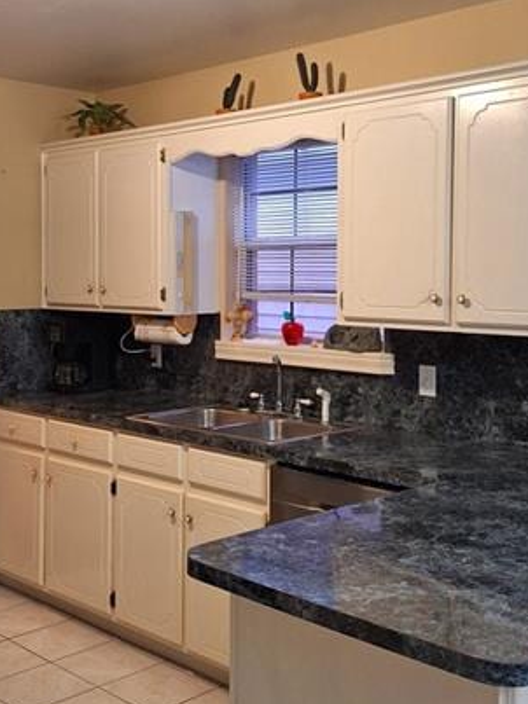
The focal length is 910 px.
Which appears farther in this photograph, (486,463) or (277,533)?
(486,463)

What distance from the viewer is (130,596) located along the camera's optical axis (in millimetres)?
3640

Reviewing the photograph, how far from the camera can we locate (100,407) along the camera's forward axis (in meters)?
3.98

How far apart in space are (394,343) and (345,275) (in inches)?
15.0

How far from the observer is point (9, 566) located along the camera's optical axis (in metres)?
4.28

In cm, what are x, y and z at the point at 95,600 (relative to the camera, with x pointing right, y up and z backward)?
(-70, -103, -381)

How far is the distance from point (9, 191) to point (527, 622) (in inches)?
139

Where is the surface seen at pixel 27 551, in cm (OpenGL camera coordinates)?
(-108, -91, -417)

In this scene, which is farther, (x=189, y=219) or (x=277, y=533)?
(x=189, y=219)

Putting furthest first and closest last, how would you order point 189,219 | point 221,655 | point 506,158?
1. point 189,219
2. point 221,655
3. point 506,158

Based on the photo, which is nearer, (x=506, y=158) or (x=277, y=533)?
(x=277, y=533)

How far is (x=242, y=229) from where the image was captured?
160 inches

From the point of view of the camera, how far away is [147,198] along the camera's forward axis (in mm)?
3903

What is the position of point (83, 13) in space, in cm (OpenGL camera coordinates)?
(-66, 124, -323)

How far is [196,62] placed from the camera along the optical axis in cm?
401

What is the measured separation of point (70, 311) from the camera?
457cm

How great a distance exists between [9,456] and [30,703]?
4.29 ft

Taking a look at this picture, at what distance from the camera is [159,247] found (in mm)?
3886

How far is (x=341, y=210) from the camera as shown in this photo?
10.4ft

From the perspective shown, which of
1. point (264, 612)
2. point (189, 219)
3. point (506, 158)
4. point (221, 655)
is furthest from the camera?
point (189, 219)

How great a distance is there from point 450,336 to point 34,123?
2448 mm

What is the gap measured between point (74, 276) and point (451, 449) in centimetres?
211

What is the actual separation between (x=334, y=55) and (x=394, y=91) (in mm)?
693
